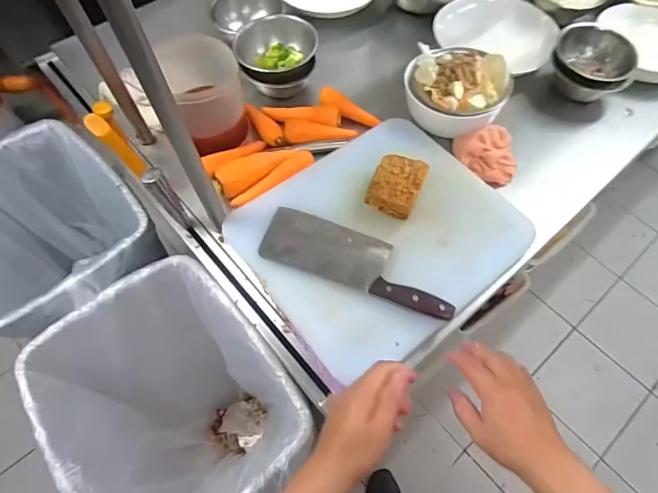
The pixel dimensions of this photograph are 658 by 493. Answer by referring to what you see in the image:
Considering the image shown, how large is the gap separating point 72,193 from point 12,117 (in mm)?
884

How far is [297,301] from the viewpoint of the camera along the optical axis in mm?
577

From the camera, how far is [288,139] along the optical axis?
74.3 centimetres

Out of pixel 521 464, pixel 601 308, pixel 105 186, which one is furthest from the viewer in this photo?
pixel 601 308

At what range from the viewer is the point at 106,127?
0.633 m

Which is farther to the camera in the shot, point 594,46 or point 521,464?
point 594,46

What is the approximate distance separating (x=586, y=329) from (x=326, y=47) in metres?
1.264

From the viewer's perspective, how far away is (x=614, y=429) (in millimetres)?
1189

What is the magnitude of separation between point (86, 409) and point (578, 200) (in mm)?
967

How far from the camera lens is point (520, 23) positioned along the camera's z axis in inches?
32.63

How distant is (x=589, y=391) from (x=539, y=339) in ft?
0.719

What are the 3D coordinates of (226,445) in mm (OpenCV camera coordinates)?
(-285, 568, 1142)

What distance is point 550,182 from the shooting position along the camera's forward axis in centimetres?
80.2

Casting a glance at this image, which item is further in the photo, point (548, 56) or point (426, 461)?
point (426, 461)

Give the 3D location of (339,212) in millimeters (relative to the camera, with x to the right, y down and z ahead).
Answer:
(19, -51, 634)

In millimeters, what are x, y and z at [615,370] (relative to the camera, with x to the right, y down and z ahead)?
(956, 416, 1258)

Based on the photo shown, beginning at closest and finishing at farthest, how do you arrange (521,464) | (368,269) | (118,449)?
(521,464) → (368,269) → (118,449)

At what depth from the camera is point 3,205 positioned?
1045 mm

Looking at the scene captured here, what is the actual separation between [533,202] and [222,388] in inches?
34.56

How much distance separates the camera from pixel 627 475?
1134 millimetres

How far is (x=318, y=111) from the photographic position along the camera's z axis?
0.775m

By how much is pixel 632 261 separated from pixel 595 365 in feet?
1.441

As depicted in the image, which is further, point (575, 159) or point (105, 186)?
point (105, 186)
